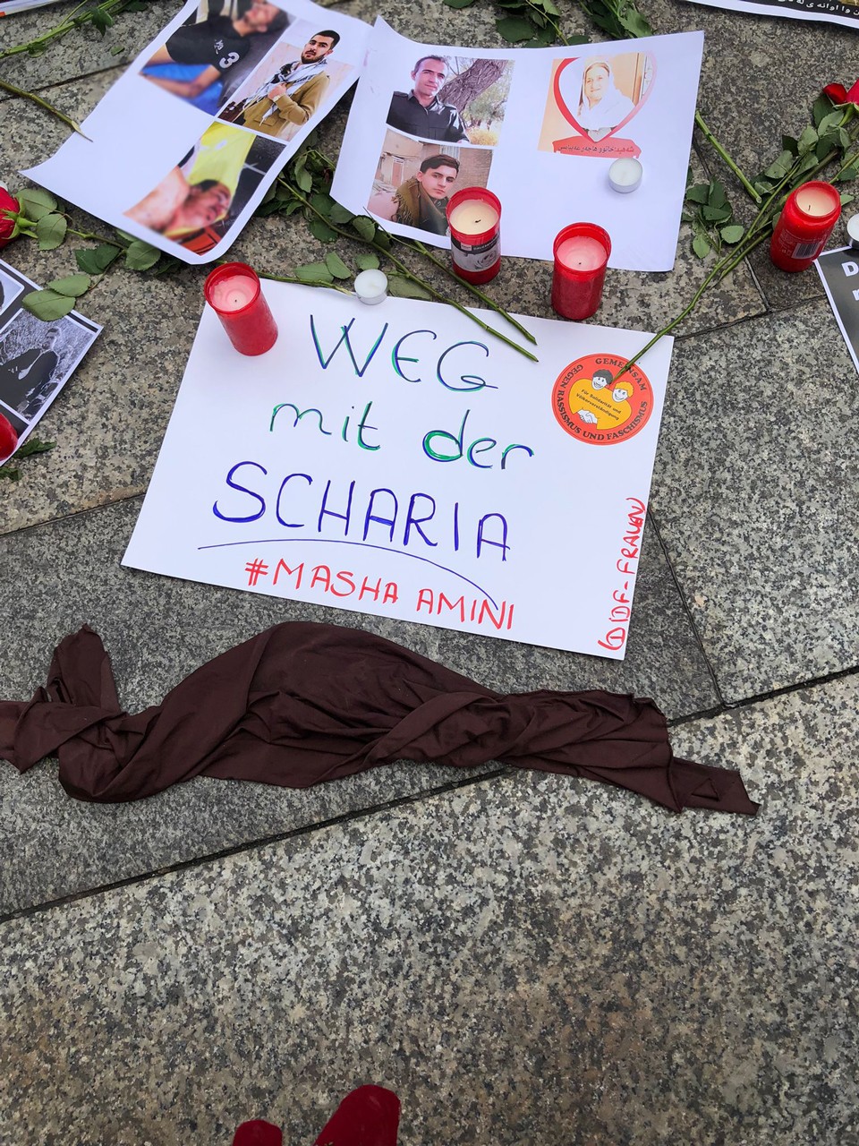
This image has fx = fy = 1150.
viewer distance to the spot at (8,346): 1099 mm
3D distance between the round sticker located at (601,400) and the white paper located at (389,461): 201 mm
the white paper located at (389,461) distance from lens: 1048 mm
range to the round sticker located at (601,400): 1046 mm
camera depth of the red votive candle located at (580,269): 1015 mm
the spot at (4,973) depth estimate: 967 mm
